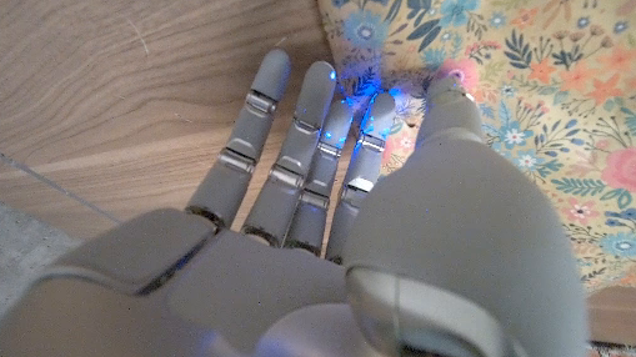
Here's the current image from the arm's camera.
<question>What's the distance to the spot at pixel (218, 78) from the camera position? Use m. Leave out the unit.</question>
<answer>0.169</answer>
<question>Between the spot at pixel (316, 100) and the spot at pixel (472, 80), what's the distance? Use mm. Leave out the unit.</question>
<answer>73</answer>
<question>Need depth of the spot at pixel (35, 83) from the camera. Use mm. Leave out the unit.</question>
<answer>212</answer>
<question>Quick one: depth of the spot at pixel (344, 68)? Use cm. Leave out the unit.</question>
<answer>13.8</answer>
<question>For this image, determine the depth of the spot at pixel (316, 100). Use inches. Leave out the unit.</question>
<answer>4.9</answer>
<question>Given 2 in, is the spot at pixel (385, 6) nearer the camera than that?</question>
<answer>no</answer>
